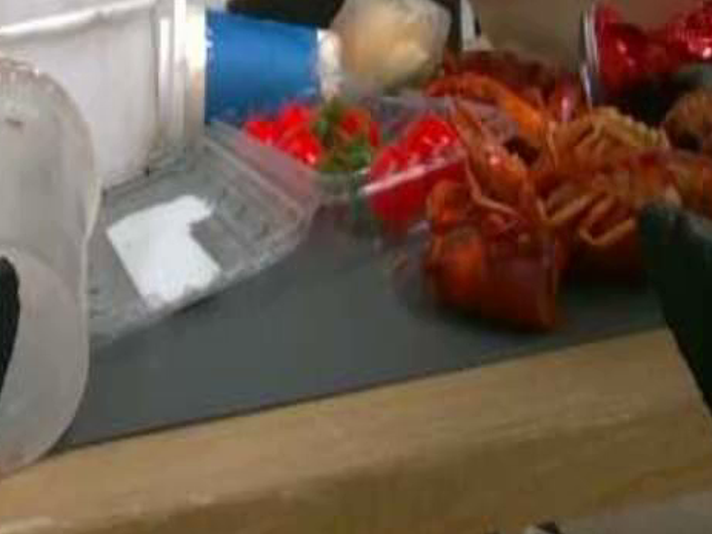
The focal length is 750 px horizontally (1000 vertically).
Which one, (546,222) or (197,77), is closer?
(546,222)

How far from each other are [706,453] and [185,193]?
0.29 m

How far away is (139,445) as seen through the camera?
0.23 metres

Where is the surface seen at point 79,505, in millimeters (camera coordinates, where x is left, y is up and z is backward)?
(78, -51, -207)

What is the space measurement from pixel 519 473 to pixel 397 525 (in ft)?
0.11

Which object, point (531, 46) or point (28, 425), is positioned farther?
point (531, 46)

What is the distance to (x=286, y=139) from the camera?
42.3 cm

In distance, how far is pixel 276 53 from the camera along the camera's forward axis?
50.1 cm

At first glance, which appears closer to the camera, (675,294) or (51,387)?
(675,294)

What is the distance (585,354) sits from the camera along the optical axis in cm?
24.2

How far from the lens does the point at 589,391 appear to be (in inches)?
8.93

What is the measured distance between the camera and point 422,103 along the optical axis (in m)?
0.42

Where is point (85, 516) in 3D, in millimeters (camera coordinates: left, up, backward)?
(74, -52, -203)

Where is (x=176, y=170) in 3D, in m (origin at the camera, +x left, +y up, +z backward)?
(0.114, 0.046, -0.469)

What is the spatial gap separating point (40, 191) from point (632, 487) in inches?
7.69

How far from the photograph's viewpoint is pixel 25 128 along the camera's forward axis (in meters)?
0.27

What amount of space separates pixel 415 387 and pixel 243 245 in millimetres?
123

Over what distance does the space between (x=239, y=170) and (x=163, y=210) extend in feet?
0.17

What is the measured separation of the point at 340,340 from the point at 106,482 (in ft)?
0.30

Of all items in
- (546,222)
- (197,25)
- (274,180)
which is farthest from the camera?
(197,25)

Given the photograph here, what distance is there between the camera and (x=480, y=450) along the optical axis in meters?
0.21

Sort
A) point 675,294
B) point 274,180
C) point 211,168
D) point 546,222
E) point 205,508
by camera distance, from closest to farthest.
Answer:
point 675,294
point 205,508
point 546,222
point 274,180
point 211,168

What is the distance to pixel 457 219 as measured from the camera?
276mm
